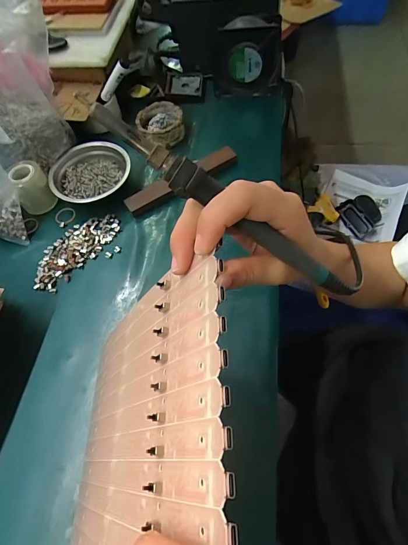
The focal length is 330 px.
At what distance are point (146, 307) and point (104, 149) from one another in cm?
41.5

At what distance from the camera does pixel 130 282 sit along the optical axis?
0.467 meters

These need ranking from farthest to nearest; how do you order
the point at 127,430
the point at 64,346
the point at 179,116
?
the point at 179,116 → the point at 64,346 → the point at 127,430

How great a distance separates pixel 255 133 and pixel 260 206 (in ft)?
2.061

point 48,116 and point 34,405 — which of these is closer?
point 34,405

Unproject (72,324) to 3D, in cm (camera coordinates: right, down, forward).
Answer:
(-17.4, 6.9, 44.2)

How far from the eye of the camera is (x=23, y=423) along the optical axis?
392 millimetres

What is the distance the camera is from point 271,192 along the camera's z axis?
194mm

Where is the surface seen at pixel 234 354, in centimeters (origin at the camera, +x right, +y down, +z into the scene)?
(3.4, 9.4, 38.1)

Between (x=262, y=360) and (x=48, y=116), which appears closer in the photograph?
(x=262, y=360)

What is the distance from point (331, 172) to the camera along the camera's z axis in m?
0.995

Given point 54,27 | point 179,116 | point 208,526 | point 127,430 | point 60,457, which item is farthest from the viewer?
point 54,27

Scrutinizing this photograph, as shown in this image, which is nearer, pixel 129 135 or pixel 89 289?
pixel 129 135

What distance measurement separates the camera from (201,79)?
68.8 cm

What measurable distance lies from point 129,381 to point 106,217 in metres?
0.335

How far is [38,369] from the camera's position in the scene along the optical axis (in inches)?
16.31

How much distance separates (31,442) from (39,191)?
366mm

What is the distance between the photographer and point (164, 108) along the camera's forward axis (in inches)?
24.40

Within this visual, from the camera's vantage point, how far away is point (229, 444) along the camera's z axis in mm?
142

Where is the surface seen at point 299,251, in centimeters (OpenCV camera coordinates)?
(6.0, -1.3, 21.0)

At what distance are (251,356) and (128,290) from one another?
192 mm

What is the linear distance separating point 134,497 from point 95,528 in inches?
3.47

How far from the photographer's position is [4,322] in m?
0.475
